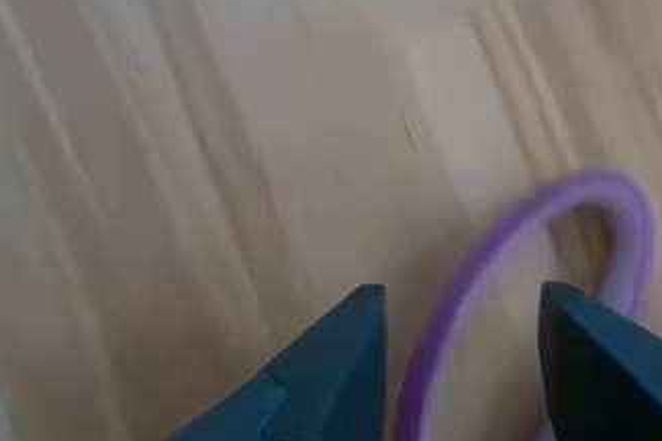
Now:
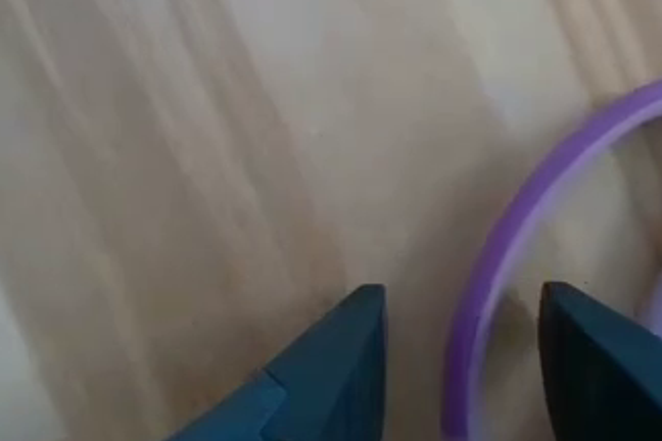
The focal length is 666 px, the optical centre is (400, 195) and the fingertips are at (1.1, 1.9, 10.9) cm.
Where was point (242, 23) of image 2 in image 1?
[238, 98]
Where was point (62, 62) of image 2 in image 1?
[65, 115]
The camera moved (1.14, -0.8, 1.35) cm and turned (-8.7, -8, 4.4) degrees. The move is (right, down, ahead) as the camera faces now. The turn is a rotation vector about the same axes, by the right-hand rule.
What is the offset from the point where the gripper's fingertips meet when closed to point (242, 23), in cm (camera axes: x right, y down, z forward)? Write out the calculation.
In image 1: (238, 98)
Lens distortion: small
With the camera's turn undone = (238, 98) rotated by (8.7, 8, -4.4) degrees = (319, 5)
Parallax in x = 319 − 242 = 77 px
Pixels from centre = 319 − 400 = -81 px
Depth = (focal length × move right − pixels from centre × move ahead) ÷ parallax = (666 × 1.14 − (-81) × 1.35) ÷ 77 = (759.24 − (-109.35)) ÷ 77 = 868.59 ÷ 77 = 11.3 cm
Right of the camera = (x − centre x) × depth ÷ focal length = (242 − 400) × 11.3 ÷ 666 = -2.7 cm
Down from the camera = (y − centre y) × depth ÷ focal length = (23 − 195) × 11.3 ÷ 666 = -2.9 cm
From the fingertips = (right, down, depth) − fingertips = (-2.7, -2.9, 11.3) − (1.1, 1.9, 10.9) = (-3.8, -4.8, 0.4) cm
Is that point where the fingertips would close? no
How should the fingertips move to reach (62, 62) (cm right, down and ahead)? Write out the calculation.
In image 1: (65, 115)
Lens distortion: small
With the camera's turn undone = (65, 115) rotated by (8.7, 8, -4.4) degrees = (159, 40)
Parallax in x = 159 − 62 = 97 px
Pixels from centre = 159 − 400 = -241 px
Depth = (focal length × move right − pixels from centre × move ahead) ÷ parallax = (666 × 1.14 − (-241) × 1.35) ÷ 97 = (759.24 − (-325.35)) ÷ 97 = 1084.59 ÷ 97 = 11.2 cm
Right of the camera = (x − centre x) × depth ÷ focal length = (62 − 400) × 11.2 ÷ 666 = -5.7 cm
Down from the camera = (y − centre y) × depth ÷ focal length = (62 − 195) × 11.2 ÷ 666 = -2.2 cm
From the fingertips = (right, down, depth) − fingertips = (-5.7, -2.2, 11.2) − (1.1, 1.9, 10.9) = (-6.8, -4.1, 0.3) cm
Is that point where the fingertips would close? no
